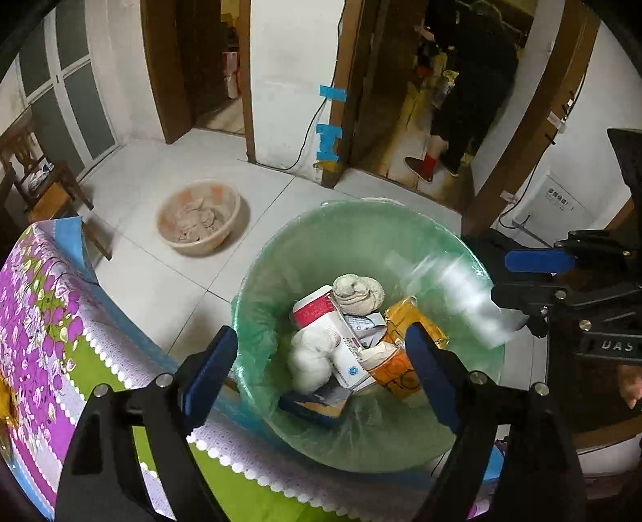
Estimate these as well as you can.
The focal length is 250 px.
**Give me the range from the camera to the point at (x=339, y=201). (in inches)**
9.6

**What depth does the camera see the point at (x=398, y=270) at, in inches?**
12.1

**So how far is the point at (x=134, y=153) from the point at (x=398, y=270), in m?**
2.215

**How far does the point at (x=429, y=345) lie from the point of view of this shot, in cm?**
9.1

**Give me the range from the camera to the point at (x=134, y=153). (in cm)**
148.5

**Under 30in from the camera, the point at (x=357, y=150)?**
no

